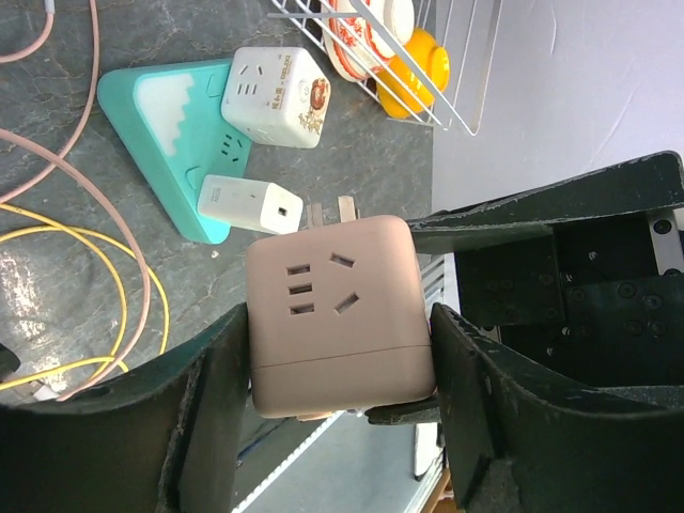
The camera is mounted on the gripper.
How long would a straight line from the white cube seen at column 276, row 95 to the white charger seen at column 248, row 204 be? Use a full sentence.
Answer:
In the real scene, the white cube and the white charger are separated by 7.6cm, point to point.
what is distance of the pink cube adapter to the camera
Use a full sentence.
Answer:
Measured from the camera, the pink cube adapter is 12.6cm away.
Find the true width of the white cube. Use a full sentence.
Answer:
The width across the white cube works out to 7.7cm.
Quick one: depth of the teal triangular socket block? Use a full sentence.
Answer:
The camera is separated from the teal triangular socket block by 25.6cm.
